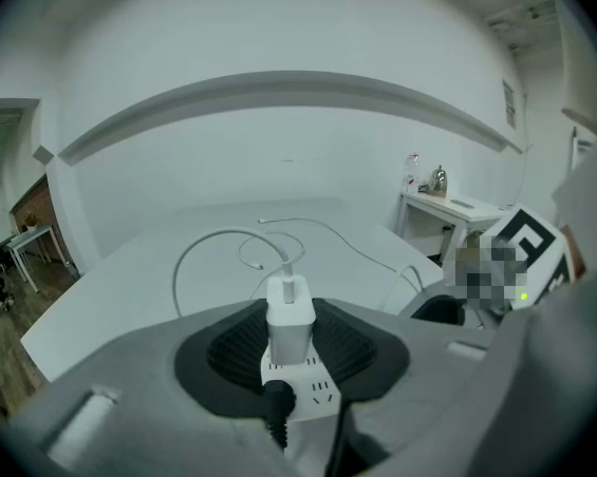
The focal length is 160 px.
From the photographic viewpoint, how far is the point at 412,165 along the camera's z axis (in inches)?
38.68

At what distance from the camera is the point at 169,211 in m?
0.992

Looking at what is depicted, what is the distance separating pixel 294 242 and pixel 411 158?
1.158 metres

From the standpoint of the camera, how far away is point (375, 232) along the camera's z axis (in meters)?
0.506

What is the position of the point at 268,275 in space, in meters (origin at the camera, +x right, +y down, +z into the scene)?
(-0.064, 0.082, 0.340)

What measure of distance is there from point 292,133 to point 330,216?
0.626m

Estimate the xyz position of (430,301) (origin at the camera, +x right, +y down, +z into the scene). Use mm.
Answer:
(148, 73, 147)

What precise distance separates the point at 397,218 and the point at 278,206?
993 mm

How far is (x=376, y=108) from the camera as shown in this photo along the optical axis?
825 mm

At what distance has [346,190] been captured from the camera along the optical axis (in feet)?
3.469

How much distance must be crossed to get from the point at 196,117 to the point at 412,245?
2.039 meters

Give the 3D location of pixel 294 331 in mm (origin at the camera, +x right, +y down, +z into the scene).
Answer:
(-2, 62, 98)

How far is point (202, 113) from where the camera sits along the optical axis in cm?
74.2

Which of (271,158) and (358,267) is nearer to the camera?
(358,267)

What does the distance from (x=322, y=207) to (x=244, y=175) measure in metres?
0.561

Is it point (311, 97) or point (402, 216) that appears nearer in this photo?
point (311, 97)

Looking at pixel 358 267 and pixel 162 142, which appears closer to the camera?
pixel 358 267

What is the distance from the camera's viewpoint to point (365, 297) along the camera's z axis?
0.923 feet

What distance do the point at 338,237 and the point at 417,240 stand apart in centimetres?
131.7

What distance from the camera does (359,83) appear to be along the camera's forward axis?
2.303 feet

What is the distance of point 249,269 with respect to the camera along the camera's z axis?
1.185 ft
